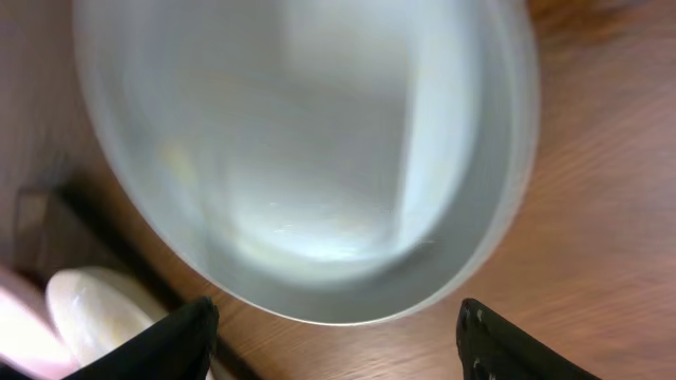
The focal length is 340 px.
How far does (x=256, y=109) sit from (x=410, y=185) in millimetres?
79

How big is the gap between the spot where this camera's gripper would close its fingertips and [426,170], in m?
0.073

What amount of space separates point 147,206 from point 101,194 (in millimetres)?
50

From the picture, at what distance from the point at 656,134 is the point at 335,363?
19.0 cm

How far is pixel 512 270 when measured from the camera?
142mm

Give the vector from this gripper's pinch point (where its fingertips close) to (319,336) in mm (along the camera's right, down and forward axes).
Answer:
(-9, 54, 112)

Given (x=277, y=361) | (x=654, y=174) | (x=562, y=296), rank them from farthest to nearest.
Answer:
(x=277, y=361)
(x=562, y=296)
(x=654, y=174)

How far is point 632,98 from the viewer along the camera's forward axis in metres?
0.105

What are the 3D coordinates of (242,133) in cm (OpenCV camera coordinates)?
(-4.6, -2.7, 16.9)

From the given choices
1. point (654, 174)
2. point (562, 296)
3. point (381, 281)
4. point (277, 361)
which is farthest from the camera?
point (277, 361)

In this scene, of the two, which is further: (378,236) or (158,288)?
(158,288)

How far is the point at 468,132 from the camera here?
0.423 ft

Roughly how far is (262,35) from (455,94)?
0.278 feet

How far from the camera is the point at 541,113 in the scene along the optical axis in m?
0.116

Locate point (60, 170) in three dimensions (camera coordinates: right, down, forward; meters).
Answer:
(-0.208, -0.014, 0.257)

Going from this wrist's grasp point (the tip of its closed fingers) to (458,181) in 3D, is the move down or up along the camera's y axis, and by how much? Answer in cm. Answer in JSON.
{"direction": "up", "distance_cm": 3.8}

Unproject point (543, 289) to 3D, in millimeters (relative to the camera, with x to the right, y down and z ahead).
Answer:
(85, 41, 139)

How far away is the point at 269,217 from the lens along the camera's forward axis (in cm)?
18.2

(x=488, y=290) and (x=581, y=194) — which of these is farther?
(x=488, y=290)

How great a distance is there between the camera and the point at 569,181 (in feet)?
0.394

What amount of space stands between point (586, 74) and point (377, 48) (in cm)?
7.0

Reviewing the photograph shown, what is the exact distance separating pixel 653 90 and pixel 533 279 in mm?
78

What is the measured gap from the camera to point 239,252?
0.662 ft

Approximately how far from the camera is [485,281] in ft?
0.487

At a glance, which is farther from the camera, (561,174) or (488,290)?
(488,290)

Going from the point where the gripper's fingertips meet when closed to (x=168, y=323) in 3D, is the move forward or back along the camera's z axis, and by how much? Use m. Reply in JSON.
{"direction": "back", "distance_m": 0.020}

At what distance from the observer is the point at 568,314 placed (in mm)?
138
